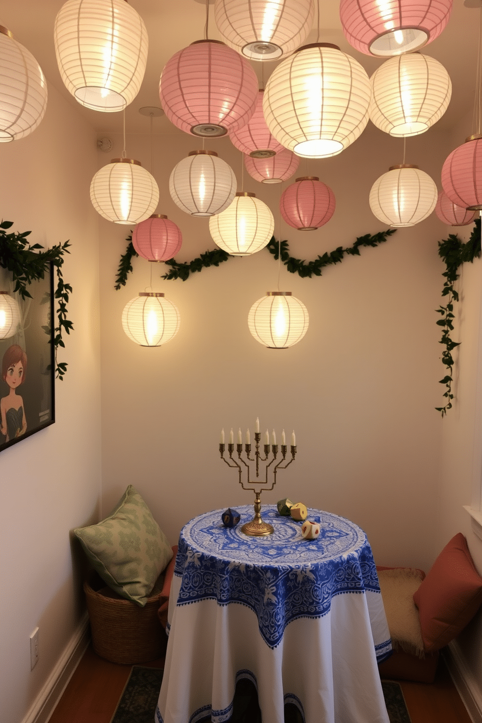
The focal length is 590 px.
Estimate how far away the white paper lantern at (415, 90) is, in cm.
158.9
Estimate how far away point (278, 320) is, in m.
2.95
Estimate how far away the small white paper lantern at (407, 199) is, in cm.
215.2
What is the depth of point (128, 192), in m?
2.16
